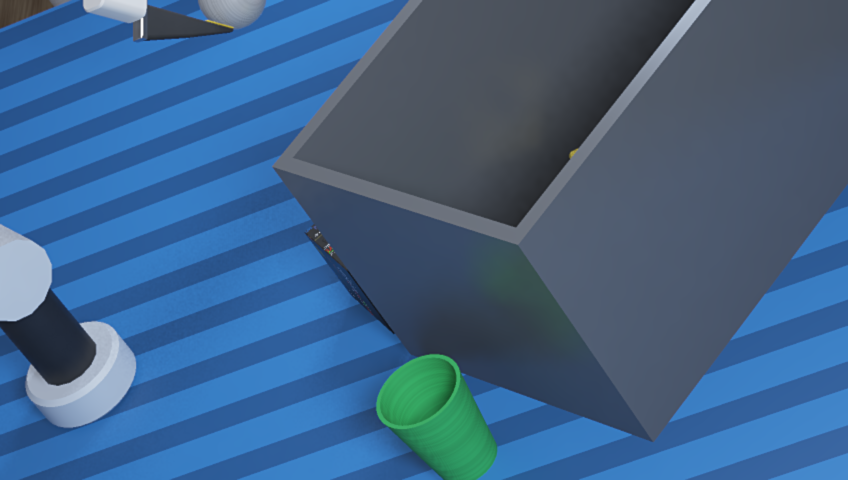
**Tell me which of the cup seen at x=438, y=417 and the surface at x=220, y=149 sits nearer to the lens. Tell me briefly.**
the cup seen at x=438, y=417

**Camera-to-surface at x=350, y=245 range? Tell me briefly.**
Roughly 2.59 m.

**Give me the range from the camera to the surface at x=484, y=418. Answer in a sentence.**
That's 2.61 m.

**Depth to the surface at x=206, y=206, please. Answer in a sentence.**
The depth is 2.94 m.

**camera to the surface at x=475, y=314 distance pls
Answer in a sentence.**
The depth is 2.54 m.

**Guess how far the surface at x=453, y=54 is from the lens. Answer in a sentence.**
It's roughly 2.64 m from the lens.

